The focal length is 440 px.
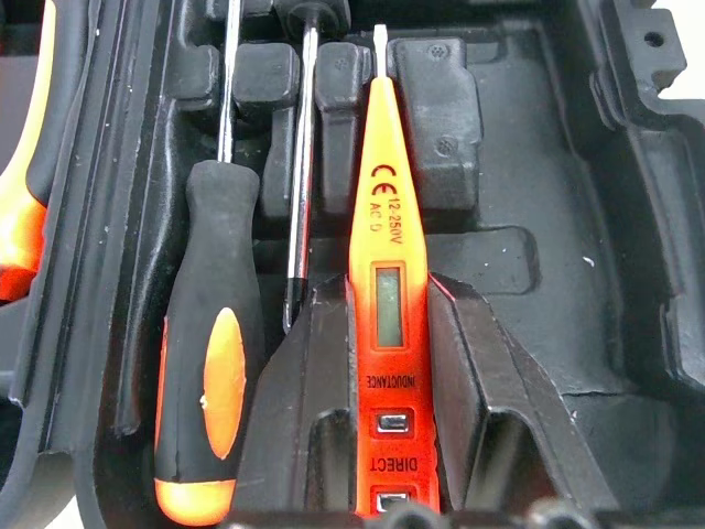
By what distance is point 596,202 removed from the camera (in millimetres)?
118

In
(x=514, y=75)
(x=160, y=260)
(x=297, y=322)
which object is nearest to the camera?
(x=297, y=322)

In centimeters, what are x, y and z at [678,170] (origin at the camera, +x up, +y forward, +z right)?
(2.3, 10.2, 7.8)

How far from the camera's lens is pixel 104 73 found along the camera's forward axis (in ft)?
0.35

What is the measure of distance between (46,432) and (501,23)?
0.536ft

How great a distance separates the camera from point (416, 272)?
89 mm

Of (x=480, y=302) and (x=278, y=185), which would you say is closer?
(x=480, y=302)

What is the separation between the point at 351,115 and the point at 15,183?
84 mm

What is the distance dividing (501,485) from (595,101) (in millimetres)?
103

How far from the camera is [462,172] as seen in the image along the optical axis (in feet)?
0.34

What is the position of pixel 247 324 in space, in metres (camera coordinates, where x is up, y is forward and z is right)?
(-0.013, 0.095, -0.023)

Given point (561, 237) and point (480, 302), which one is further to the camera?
point (561, 237)

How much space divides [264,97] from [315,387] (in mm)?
81

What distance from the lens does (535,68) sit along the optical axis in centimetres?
13.4

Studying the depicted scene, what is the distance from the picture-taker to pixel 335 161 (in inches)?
4.28

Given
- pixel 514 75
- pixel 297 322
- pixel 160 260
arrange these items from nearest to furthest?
pixel 297 322
pixel 160 260
pixel 514 75

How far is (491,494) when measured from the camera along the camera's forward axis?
64 millimetres

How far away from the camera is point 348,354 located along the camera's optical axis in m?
0.07

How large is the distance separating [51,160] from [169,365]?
0.06m

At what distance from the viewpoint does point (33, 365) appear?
3.38 inches

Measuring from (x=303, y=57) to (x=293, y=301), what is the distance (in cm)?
6.7

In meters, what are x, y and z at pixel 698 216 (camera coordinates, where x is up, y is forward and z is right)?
(0.011, 0.098, 0.079)
